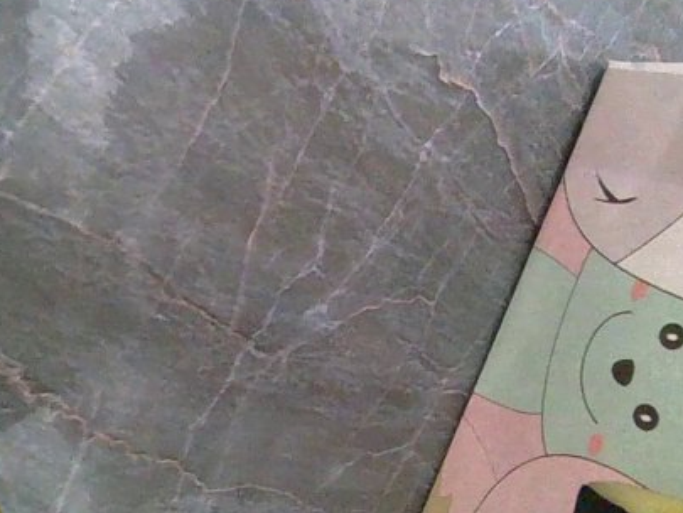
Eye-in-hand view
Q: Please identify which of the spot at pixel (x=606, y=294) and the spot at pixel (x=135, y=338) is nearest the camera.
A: The spot at pixel (x=135, y=338).
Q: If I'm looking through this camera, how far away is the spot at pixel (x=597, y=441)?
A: Approximately 4.7in.
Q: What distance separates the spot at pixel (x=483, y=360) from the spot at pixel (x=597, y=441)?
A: Approximately 1.0in.
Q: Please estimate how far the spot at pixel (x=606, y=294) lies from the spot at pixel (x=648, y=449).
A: Approximately 1.1in.
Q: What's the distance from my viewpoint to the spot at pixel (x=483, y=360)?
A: Approximately 5.3in.
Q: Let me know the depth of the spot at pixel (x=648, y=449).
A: Approximately 4.5in.
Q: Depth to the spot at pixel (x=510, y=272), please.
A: Approximately 5.1in.
